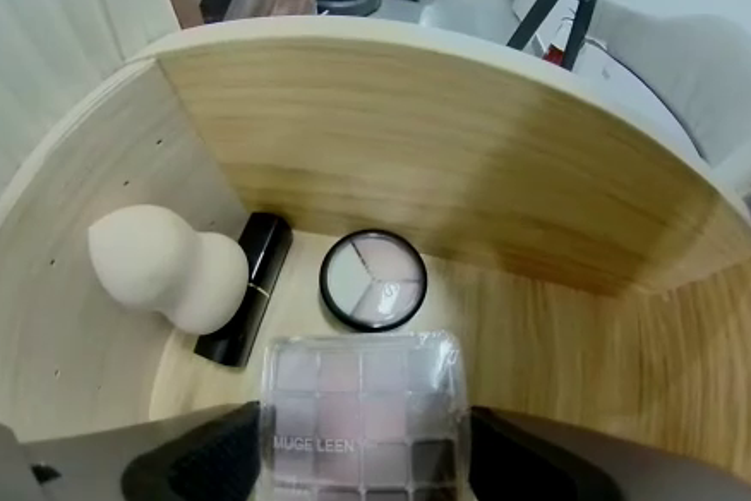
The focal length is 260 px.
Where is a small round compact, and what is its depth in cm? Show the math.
Location: (374, 280)
Opposite edges: (319, 281), (426, 281)
Apparent span = 426 - 319 = 107 px
Physical span ≈ 4.9 cm
Depth = focal length * physical span / apparent span = 260 * 4.9 / 107 = 11.9 cm
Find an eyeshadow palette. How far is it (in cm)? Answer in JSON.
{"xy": [366, 434], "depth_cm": 8.6}
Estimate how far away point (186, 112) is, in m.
0.068
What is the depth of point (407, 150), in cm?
7.4
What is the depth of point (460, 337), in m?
0.123
